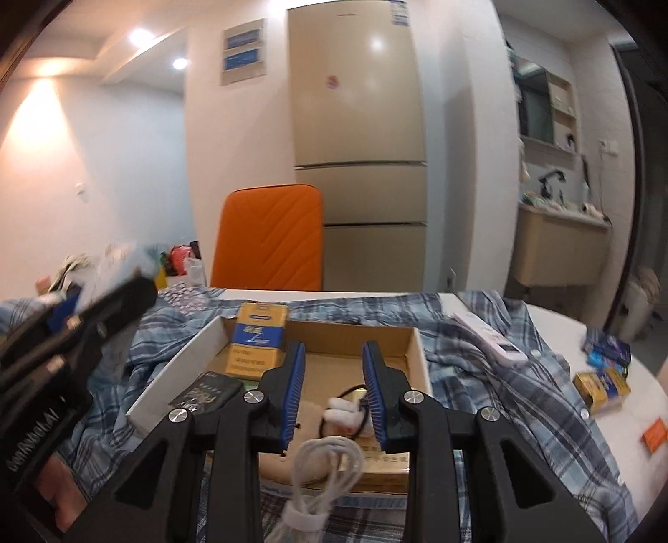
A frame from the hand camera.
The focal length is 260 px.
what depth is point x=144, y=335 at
26.8 cm

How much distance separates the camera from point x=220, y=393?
19.3 cm

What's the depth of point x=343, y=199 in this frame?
96.9 cm

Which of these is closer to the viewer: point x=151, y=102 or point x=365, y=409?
point x=365, y=409

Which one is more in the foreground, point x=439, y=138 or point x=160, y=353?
point x=160, y=353

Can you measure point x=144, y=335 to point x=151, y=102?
329.9 cm

